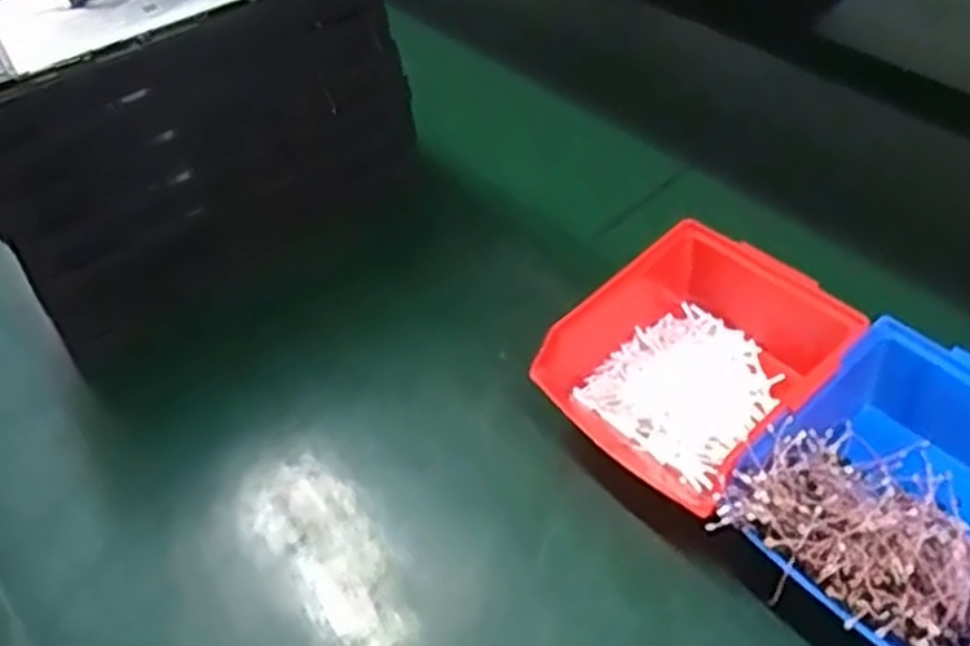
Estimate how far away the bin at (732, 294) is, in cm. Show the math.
Edges: (773, 257), (604, 453)
True size ≈ 14.2 cm
Apparent size = sqrt((773 - 604)^2 + (453 - 257)^2) = 259 px
Focal length ≈ 860 px
Distance from the camera = focal length * true size / apparent size = 860 * 14.2 / 259 = 47.2 cm
